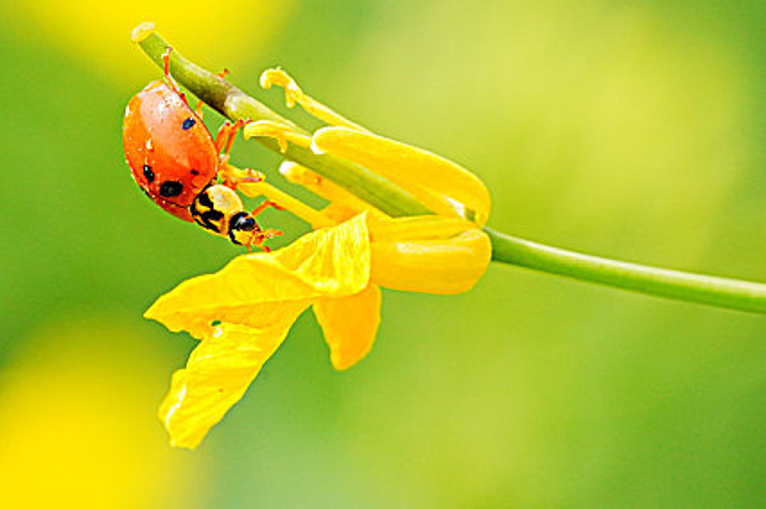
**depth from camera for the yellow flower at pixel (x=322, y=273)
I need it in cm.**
7.3 centimetres

